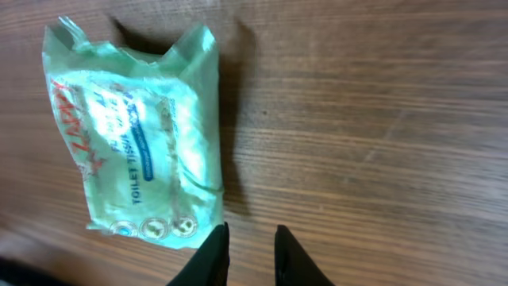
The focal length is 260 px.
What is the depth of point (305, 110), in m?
0.116
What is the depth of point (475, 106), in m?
0.093
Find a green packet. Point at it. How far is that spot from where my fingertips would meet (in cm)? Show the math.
Where the fingertips would meet: pixel (251, 236), depth ≈ 9.5 cm
Green packet: pixel (135, 98), depth ≈ 10.6 cm
Ahead = object depth - fingertip depth = 10.6 - 9.5 = 1.1 cm
Right of the fingertips ≈ -4.8 cm
Down from the fingertips ≈ -5.3 cm
Straight-line distance = √(ahead² + right² + down²) = √(1.1² + (-4.8)² + (-5.3)²) = 7.2 cm
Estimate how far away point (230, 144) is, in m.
0.139
